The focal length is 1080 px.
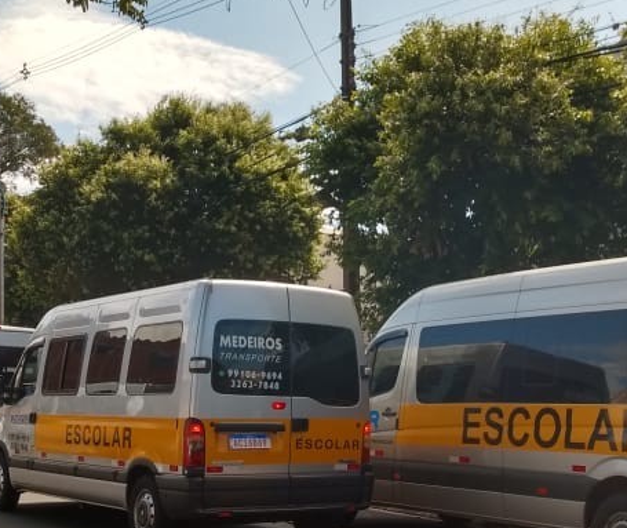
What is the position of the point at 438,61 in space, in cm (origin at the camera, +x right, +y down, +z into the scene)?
(184, -297, 1607)

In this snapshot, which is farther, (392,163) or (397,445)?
(392,163)

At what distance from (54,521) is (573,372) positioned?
619 centimetres

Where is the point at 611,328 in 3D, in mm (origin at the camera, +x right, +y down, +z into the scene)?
(2428, 532, 8866)

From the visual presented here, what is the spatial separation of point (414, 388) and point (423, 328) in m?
0.61

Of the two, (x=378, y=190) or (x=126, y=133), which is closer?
(x=378, y=190)

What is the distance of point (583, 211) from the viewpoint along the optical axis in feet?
49.8

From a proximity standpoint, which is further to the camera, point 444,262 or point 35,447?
point 444,262

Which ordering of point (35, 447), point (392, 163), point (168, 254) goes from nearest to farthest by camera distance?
1. point (35, 447)
2. point (392, 163)
3. point (168, 254)

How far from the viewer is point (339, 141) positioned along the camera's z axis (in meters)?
19.2

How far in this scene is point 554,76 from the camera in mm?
15874

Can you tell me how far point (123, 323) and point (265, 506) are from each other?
2.45 meters

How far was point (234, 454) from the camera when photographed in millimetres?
9310

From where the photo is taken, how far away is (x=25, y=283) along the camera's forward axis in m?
32.9

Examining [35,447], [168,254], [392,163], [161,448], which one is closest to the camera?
[161,448]

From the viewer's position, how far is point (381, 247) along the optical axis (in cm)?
1710

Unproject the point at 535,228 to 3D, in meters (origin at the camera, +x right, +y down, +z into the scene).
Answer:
(3.10, -0.50, 15.24)

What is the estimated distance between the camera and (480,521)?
10.4 m

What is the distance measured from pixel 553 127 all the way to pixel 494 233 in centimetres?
168

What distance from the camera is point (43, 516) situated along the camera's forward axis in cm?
1251

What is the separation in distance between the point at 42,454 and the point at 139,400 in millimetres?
2416

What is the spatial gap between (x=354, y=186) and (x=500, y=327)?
31.3 ft

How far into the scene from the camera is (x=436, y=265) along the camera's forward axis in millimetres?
16656
